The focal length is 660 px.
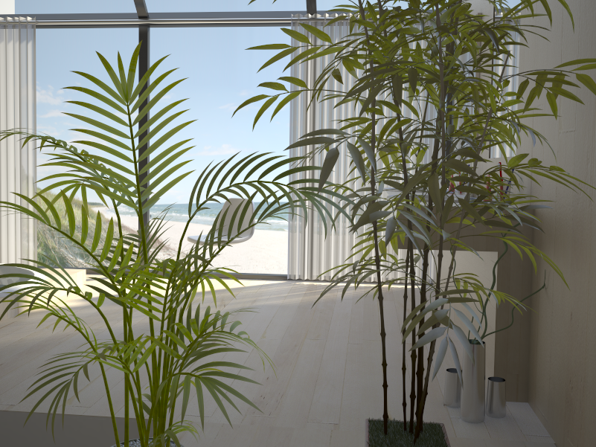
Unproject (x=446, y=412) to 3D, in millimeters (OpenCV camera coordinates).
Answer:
(561, 716, 2525)

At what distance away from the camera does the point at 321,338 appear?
358cm

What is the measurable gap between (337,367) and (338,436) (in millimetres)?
774

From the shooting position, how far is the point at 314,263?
5.22 metres

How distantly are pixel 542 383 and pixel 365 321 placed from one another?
161 cm

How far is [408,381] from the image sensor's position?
288 cm

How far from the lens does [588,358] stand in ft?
6.37

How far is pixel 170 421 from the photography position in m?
1.60

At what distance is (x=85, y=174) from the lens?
581 inches

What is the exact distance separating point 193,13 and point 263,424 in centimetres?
385

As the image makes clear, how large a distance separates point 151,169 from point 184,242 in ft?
6.13

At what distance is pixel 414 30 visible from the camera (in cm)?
134

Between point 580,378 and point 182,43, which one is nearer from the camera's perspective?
point 580,378

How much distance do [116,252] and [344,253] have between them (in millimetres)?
3757

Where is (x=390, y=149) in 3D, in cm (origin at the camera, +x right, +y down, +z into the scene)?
(24, -20, 174)

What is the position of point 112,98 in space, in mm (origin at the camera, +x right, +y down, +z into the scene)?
(-4212, -2842, 14858)

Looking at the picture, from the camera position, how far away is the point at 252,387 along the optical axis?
2770 millimetres

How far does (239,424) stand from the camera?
2371 mm

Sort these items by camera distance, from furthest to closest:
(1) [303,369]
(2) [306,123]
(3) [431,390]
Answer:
(2) [306,123]
(1) [303,369]
(3) [431,390]

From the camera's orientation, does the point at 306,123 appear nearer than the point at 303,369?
No

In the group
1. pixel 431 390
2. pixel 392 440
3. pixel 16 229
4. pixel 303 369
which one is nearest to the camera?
pixel 392 440

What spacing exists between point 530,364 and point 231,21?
11.7 feet

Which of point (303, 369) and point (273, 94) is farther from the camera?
point (273, 94)
